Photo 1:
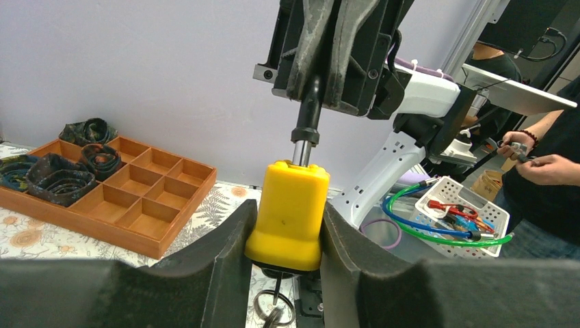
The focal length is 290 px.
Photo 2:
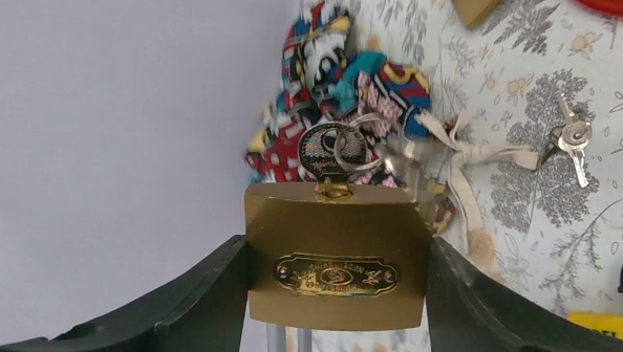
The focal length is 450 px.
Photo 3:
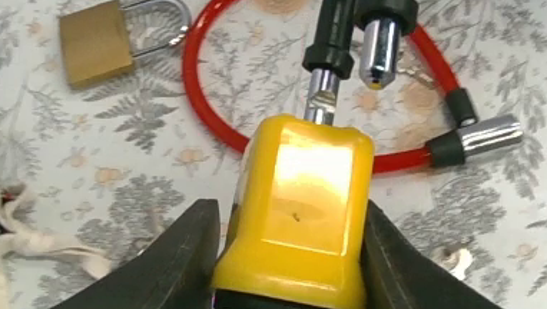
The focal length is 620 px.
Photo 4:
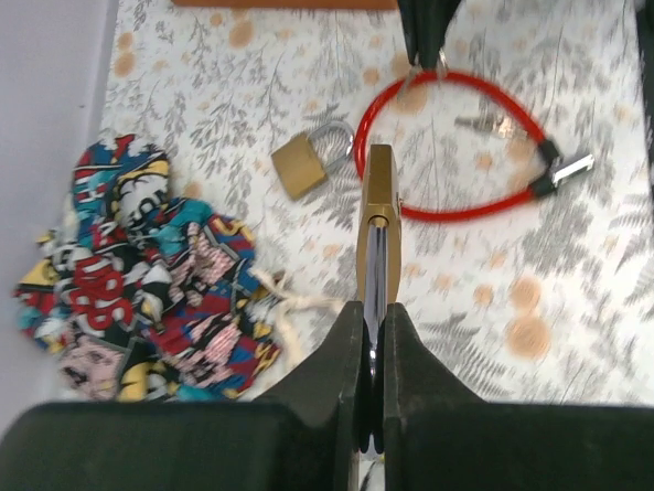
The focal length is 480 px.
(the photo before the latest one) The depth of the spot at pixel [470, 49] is 45 cm.
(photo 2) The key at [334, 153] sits 13 cm from the camera.
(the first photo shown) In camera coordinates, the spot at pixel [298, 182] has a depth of 11 cm.
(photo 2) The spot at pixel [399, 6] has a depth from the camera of 51 cm.
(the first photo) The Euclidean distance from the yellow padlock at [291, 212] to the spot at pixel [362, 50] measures 11 cm.
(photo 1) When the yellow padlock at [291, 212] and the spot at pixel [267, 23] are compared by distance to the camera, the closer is the yellow padlock at [291, 212].
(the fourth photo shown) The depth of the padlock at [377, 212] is 16 cm.
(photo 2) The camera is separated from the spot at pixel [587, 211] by 31 cm.
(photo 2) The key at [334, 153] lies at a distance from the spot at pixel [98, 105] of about 54 cm.
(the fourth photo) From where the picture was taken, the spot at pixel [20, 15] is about 67 cm away.
